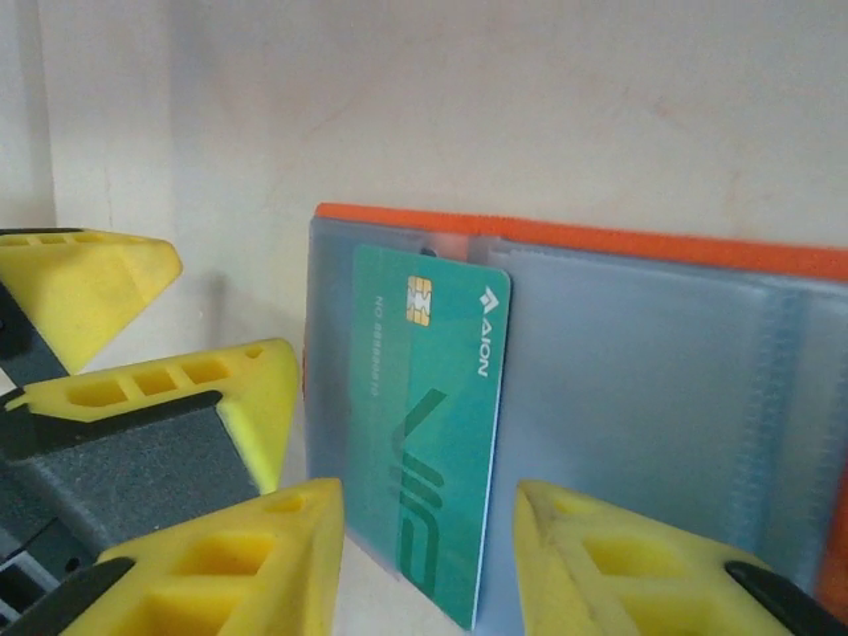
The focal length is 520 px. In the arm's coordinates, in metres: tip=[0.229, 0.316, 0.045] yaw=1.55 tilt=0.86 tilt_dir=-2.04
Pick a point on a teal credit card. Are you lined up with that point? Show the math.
Teal credit card: at (428, 337)
Where the gripper would land if lowered vertically: (523, 460)
Offset right in the picture ≈ -0.029 m
Offset up in the picture ≈ 0.023 m
Picture right, in the arm's axes = (cos(yaw), sin(yaw)) = (cos(1.55), sin(1.55)) = (0.021, 1.000)
Picture up, in the arm's axes = (-sin(yaw), cos(yaw)) = (-1.000, 0.021)
Move = offset right × picture right + offset up × picture up = -0.029 × (0.021, 1.000) + 0.023 × (-1.000, 0.021) = (-0.024, -0.029) m
New position = tip + move = (0.229, 0.316) + (-0.024, -0.029) = (0.205, 0.287) m
Length of the move = √((-0.024)² + (-0.029)²) = 0.038 m
Lined up (within 0.02 m)? 0.038 ≥ 0.02, so no
